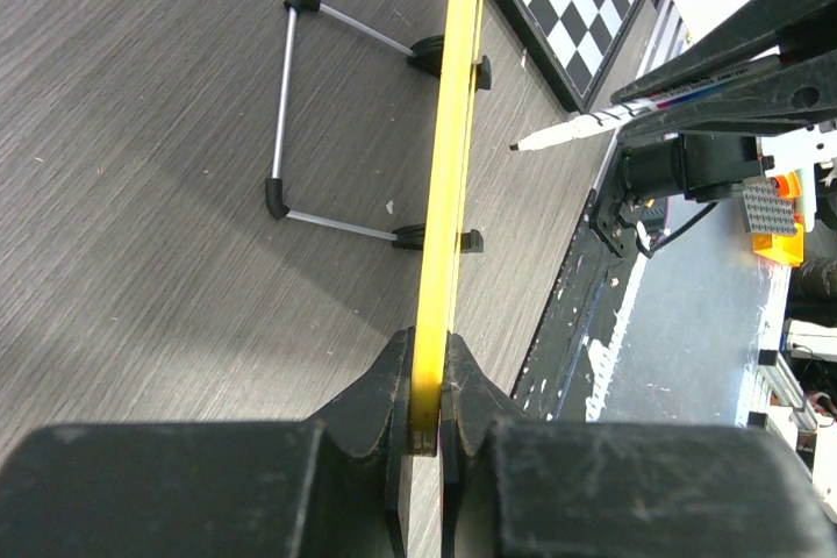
Should the gripper head left in the camera's view if it wants to get sideways closer to the marker near (593, 122)?
Answer:
no
Would the left arm have the shorter reach to the marker near (593, 122), if arms stood at the photo's left and right edges?
Answer:
no
